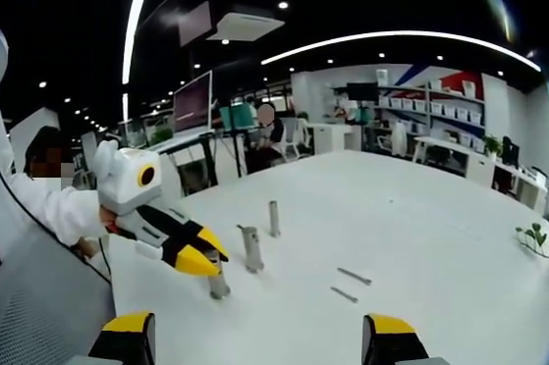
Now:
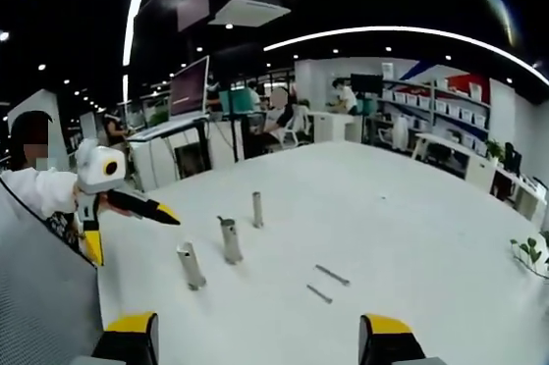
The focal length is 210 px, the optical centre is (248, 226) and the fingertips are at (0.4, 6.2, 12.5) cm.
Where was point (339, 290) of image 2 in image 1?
[362, 289]
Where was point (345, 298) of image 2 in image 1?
[369, 297]
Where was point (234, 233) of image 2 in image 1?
[256, 240]
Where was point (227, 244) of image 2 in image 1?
[248, 253]
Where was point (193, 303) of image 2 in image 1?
[216, 312]
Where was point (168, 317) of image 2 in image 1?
[192, 327]
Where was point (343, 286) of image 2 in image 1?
[366, 286]
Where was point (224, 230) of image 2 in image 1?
[246, 238]
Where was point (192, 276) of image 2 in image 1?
[215, 285]
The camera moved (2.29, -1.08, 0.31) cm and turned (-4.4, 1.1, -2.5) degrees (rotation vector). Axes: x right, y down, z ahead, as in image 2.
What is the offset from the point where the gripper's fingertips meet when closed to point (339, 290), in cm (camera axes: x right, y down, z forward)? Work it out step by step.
In image 1: (362, 289)
Lens distortion: too large to triangulate
Depth ~ 23.4 cm
Right of the camera ~ 11.2 cm
Down from the camera ~ 7.9 cm
From the fingertips = (right, down, depth) - fingertips = (11.2, 7.9, 23.4) - (0.4, 6.2, 12.5) = (10.8, 1.7, 10.9) cm
Is that point where the fingertips would close? no
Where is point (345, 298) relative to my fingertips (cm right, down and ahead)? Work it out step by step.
In image 1: (369, 297)
Lens distortion: too large to triangulate
Depth ~ 22.1 cm
Right of the camera ~ 11.5 cm
Down from the camera ~ 8.7 cm
From the fingertips = (right, down, depth) - fingertips = (11.5, 8.7, 22.1) - (0.4, 6.2, 12.5) = (11.1, 2.5, 9.6) cm
Is that point where the fingertips would close? no
